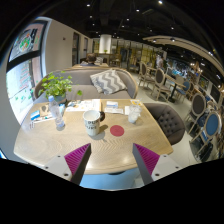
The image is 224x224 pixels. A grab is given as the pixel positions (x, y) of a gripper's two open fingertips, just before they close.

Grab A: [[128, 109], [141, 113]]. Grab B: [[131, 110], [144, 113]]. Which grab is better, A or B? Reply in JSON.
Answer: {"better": "A", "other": "finger_hits_object"}

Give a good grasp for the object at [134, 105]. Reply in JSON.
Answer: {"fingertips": [[128, 109], [141, 113]]}

